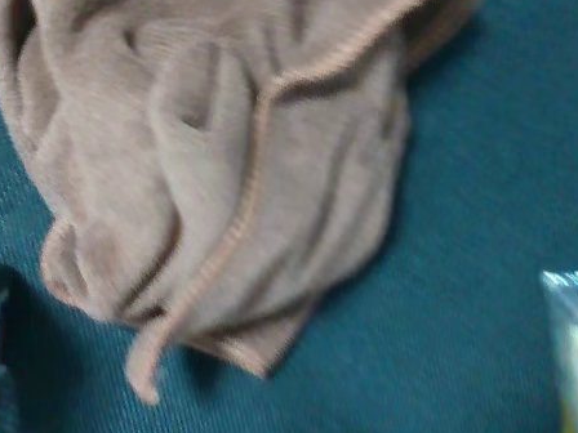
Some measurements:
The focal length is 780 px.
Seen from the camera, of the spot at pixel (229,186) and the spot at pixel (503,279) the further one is the spot at pixel (503,279).
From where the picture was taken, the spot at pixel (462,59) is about 284 mm away.
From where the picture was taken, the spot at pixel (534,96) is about 289 mm away.
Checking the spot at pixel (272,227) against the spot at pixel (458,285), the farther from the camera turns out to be the spot at pixel (458,285).
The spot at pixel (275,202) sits 237 mm from the camera.
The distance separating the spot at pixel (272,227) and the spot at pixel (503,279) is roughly 108 mm.
